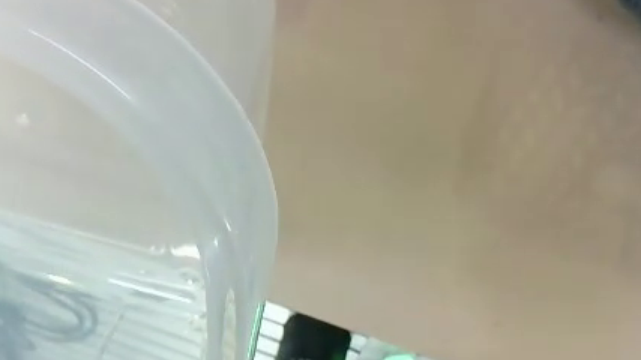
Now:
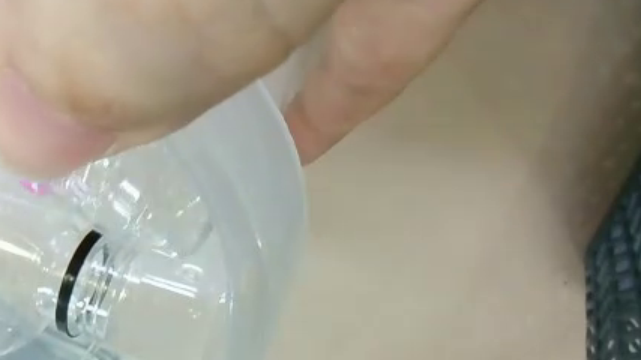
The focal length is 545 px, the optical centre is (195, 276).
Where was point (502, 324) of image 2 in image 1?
[544, 81]
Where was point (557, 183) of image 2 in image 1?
out of view
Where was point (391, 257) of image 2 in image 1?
[406, 2]
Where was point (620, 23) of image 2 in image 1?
out of view
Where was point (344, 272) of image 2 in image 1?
[355, 34]
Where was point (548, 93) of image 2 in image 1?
out of view
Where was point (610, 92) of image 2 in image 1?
out of view
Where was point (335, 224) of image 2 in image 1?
out of view
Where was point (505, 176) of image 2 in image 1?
out of view
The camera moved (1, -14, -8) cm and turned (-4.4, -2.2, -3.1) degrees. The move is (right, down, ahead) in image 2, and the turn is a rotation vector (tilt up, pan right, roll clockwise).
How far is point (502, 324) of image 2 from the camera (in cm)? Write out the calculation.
In image 1: (544, 81)
Lens distortion: too large to triangulate
Depth ≈ 29.9 cm
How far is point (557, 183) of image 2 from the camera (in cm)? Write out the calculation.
In image 1: out of view, so can't triangulate
Depth ≈ 22.6 cm
